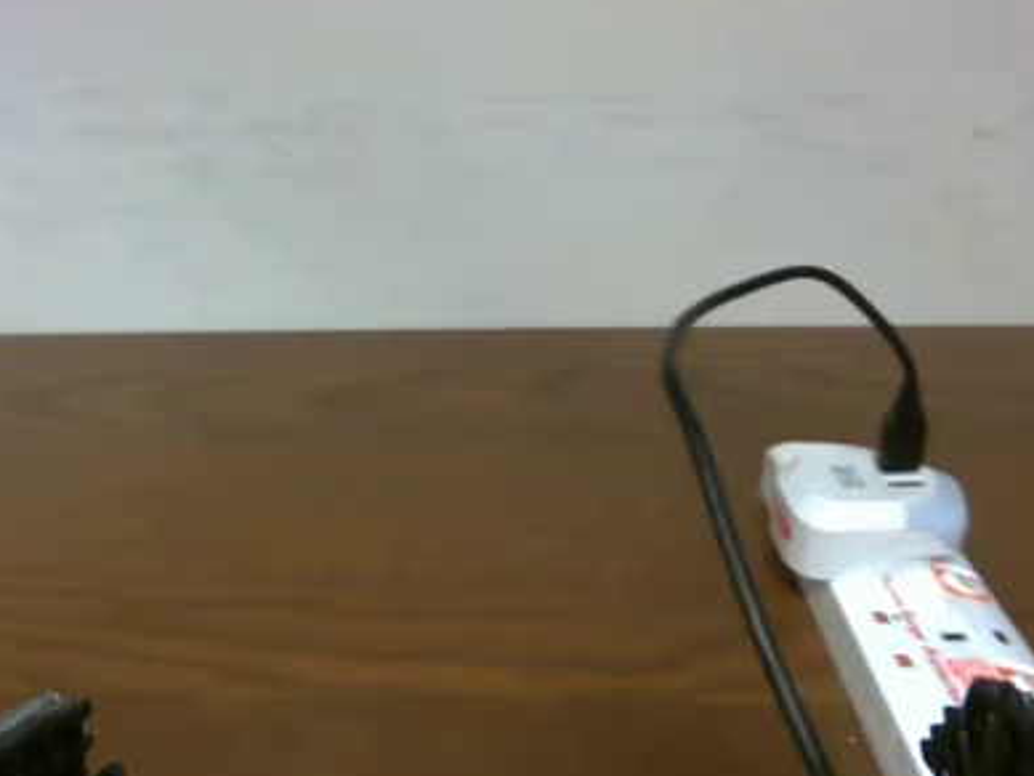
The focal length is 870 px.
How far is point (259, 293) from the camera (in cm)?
60.0
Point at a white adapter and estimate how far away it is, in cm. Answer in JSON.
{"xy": [867, 527], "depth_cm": 32.5}
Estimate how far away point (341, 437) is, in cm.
49.4
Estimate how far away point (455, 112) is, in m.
0.539
